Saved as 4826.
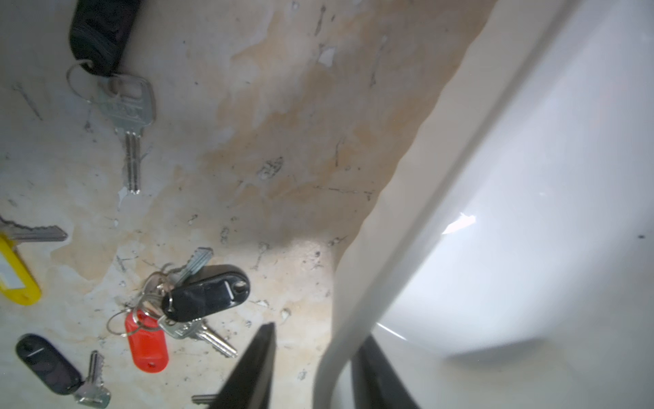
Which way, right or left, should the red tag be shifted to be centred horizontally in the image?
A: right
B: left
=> A
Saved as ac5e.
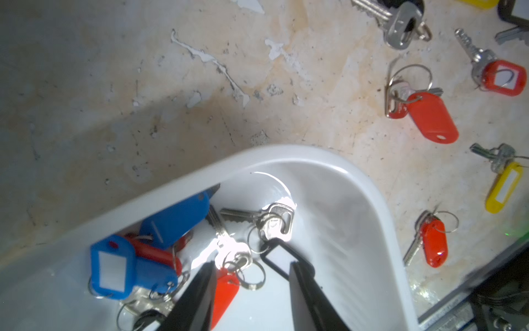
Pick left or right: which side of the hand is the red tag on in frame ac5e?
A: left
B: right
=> B
